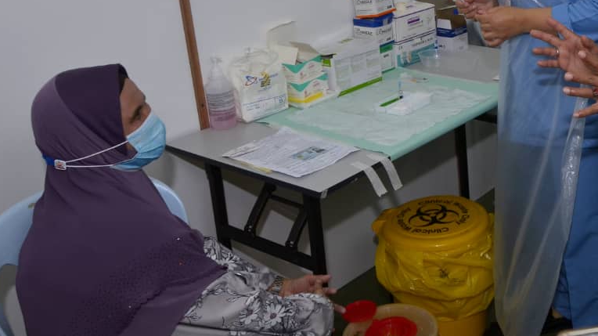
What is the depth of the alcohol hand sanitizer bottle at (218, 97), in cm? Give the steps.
Edges: (215, 57), (224, 127)
Real size ~ 23.0 cm
Size in pixels = sqrt((224 - 215)**2 + (127 - 57)**2) = 71 px
Focal length ~ 680 px
Depth = focal length * real size / size in pixels = 680 * 23.0 / 71 = 220.3 cm
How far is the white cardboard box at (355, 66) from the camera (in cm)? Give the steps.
Edges: (327, 71), (381, 57)
Real size ~ 20.4 cm
Size in pixels = sqrt((381 - 327)**2 + (71 - 57)**2) = 56 px
Depth = focal length * real size / size in pixels = 680 * 20.4 / 56 = 247.7 cm
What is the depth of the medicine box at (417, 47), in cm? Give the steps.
Edges: (395, 55), (436, 42)
Real size ~ 17.4 cm
Size in pixels = sqrt((436 - 395)**2 + (55 - 42)**2) = 43 px
Depth = focal length * real size / size in pixels = 680 * 17.4 / 43 = 275.2 cm
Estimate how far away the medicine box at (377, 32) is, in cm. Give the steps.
Edges: (383, 14), (383, 71)
Real size ~ 22.2 cm
Size in pixels = 71 - 14 = 57 px
Depth = focal length * real size / size in pixels = 680 * 22.2 / 57 = 264.8 cm
